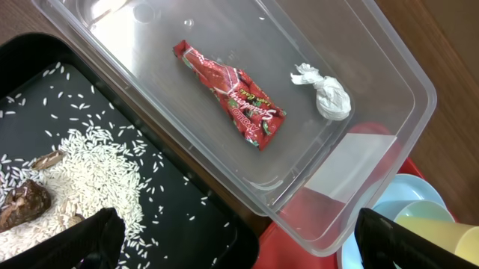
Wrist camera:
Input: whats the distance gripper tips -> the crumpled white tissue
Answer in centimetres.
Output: It measures 22.0 cm.
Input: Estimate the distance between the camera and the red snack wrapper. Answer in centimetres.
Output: The camera is 25.3 cm from the red snack wrapper.
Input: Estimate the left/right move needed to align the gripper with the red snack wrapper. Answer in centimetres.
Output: Close to 0.6 cm to the left.
